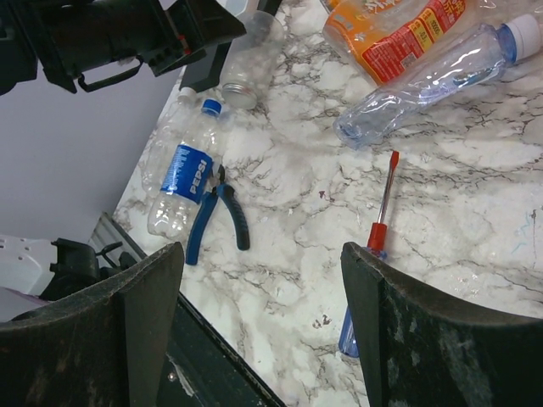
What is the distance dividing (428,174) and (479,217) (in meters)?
0.060

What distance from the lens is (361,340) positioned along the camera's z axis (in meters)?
0.116

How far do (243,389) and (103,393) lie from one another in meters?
0.325

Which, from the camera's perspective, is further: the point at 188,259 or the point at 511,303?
the point at 188,259

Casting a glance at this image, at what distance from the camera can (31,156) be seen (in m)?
0.657

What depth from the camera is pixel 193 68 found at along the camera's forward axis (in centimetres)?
64.5

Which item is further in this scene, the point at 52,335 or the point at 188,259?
the point at 188,259

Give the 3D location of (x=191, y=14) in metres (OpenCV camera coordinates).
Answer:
(-0.085, -0.197, 0.339)

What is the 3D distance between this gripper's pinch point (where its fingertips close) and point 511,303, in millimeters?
202

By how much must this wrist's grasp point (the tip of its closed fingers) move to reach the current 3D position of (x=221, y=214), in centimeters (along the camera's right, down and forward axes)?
(-7.2, -0.6, 33.8)

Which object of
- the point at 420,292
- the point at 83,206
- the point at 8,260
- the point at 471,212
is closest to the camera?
the point at 420,292

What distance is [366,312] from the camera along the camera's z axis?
109 millimetres

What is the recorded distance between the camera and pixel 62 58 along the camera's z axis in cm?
30.5

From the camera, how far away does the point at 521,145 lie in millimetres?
262

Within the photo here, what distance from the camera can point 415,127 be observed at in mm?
328

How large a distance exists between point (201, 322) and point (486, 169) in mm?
373

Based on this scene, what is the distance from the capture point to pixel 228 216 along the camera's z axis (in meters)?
0.474

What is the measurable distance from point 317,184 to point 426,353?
32.6cm

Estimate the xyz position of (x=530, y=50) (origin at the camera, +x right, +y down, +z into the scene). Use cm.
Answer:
(20.4, -12.4, 26.2)

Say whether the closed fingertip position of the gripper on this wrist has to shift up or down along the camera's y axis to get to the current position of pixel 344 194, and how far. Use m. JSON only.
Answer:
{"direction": "up", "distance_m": 0.032}

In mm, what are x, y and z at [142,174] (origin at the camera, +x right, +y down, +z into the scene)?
(-283, -68, 710)

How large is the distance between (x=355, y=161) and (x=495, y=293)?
0.594 ft

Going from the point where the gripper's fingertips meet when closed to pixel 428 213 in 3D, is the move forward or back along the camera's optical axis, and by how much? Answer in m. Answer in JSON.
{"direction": "forward", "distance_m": 0.145}

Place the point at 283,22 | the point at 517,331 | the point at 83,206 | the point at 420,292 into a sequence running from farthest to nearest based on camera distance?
the point at 83,206
the point at 283,22
the point at 420,292
the point at 517,331

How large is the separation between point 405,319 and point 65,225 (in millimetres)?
829

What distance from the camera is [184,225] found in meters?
0.524

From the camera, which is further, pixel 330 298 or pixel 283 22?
pixel 283 22
